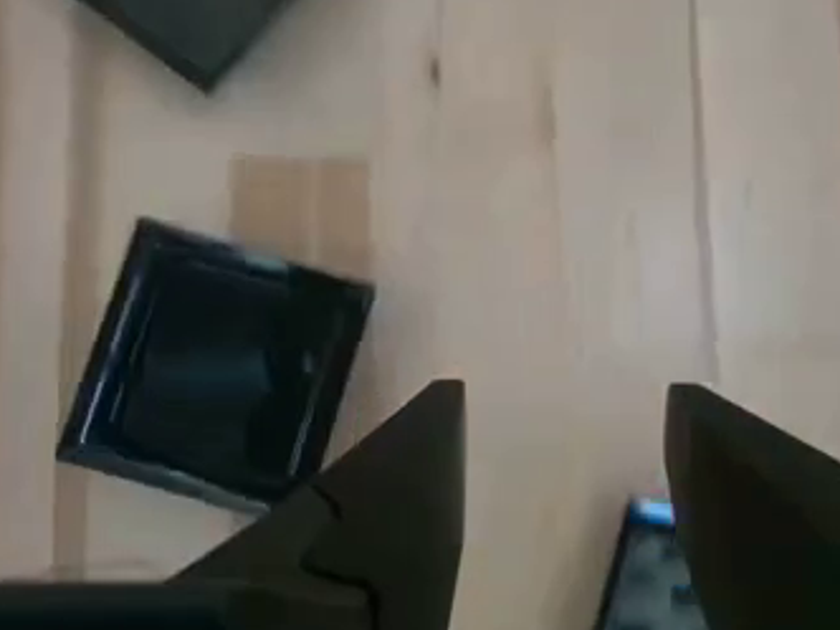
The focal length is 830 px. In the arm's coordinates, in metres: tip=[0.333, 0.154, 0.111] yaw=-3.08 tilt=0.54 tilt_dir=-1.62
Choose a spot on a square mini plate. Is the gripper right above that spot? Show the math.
Square mini plate: pixel (231, 330)
Going straight down, the gripper lands at: (501, 418)
Gap right in the picture ≈ -0.071 m
Gap up in the picture ≈ 0.022 m
Picture right, in the arm's axes = (cos(yaw), sin(yaw)) = (cos(-3.08), sin(-3.08)) = (-0.998, -0.062)
Picture up, in the arm's axes = (-sin(yaw), cos(yaw)) = (0.062, -0.998)
Move = gap right × picture right + gap up × picture up = -0.071 × (-0.998, -0.062) + 0.022 × (0.062, -0.998) = (0.072, -0.018) m
New position = tip + move = (0.333, 0.154) + (0.072, -0.018) = (0.405, 0.136) m
Distance to move = √(0.072² + (-0.018)²) = 0.074 m
Lined up (within 0.02 m)? 0.074 ≥ 0.02, so no
